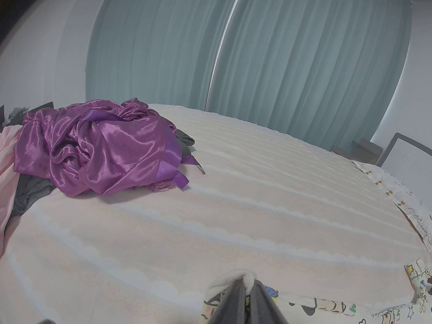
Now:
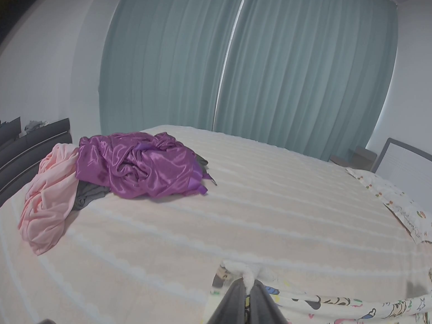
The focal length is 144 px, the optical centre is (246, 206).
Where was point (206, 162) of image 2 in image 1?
[192, 141]
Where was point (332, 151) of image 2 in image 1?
[335, 142]
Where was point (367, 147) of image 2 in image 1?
[372, 140]
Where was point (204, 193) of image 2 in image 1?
[183, 186]
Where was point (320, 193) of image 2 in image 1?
[337, 188]
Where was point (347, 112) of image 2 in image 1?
[354, 102]
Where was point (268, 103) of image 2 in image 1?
[269, 84]
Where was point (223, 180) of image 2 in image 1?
[214, 167]
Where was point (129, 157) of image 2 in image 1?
[72, 133]
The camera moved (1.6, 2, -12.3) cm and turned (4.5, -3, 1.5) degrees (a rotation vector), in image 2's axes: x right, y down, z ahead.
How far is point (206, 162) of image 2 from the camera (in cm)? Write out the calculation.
Match in image 1: (192, 141)
Lens distortion: too large to triangulate
Depth ≈ 43.7 cm
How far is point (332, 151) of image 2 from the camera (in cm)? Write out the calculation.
Match in image 1: (335, 142)
Lens distortion: too large to triangulate
Depth ≈ 137.9 cm
